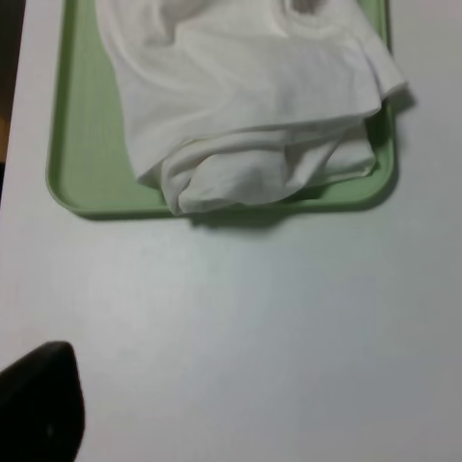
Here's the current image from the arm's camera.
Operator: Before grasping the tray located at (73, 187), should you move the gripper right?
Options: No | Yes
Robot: No
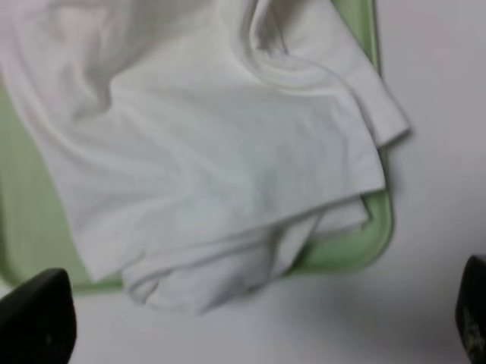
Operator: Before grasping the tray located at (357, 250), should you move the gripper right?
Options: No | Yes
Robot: Yes
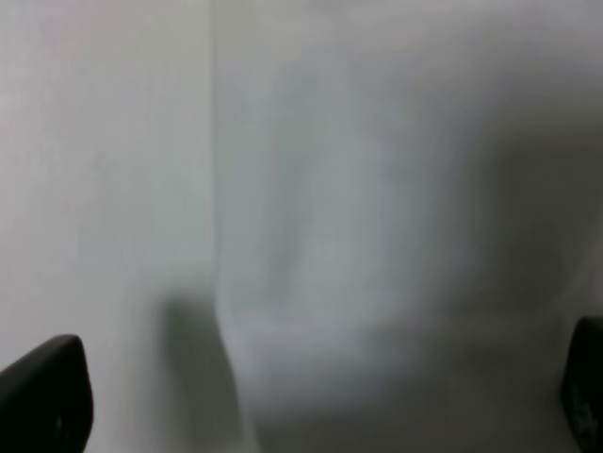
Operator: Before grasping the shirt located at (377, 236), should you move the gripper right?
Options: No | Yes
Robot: Yes
